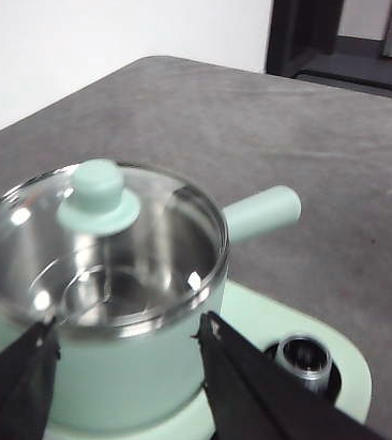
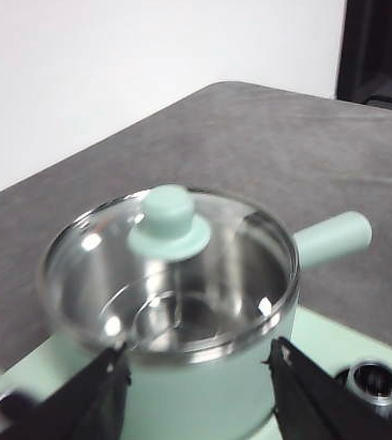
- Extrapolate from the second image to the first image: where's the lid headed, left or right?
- Left
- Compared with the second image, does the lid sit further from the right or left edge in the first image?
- Right
